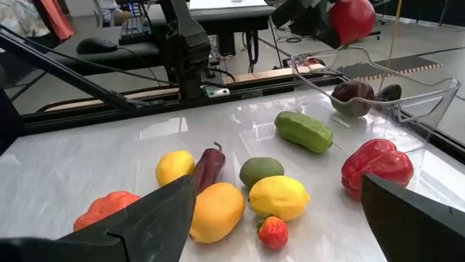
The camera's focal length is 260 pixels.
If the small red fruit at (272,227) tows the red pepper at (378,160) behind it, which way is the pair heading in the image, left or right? Left
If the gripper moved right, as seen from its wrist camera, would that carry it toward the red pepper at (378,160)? Yes
